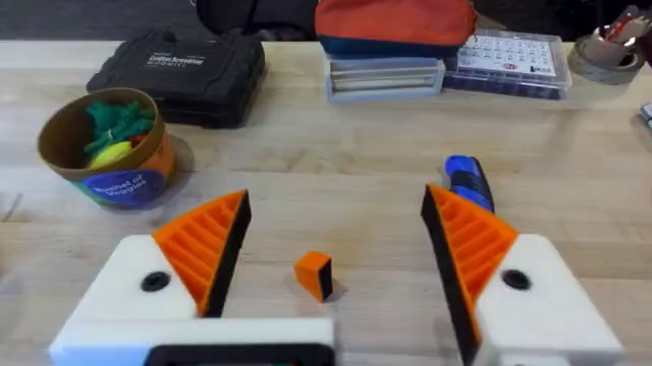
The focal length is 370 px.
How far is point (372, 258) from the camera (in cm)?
43.8
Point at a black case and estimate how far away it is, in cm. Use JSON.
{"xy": [198, 75], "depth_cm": 55.4}
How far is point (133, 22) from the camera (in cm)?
248.1
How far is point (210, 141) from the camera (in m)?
0.557
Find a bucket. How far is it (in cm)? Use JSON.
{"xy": [125, 183], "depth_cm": 44.1}
